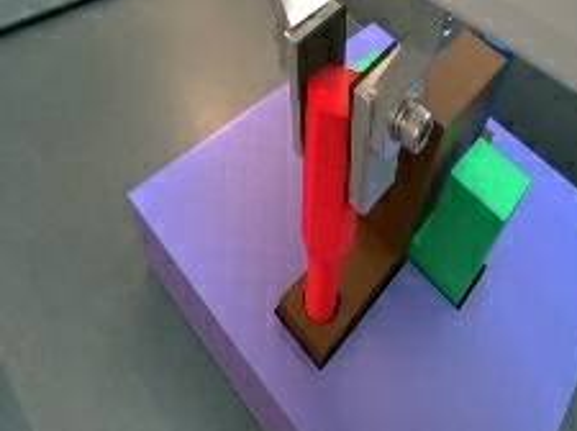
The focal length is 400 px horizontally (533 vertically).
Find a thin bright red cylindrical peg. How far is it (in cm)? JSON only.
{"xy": [329, 201], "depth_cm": 14.7}
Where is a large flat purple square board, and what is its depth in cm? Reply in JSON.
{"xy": [244, 304], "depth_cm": 20.6}
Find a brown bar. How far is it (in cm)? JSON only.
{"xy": [385, 237], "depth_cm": 22.0}
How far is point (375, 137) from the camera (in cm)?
11.9
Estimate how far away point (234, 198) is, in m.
0.236
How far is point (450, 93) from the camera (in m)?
0.174
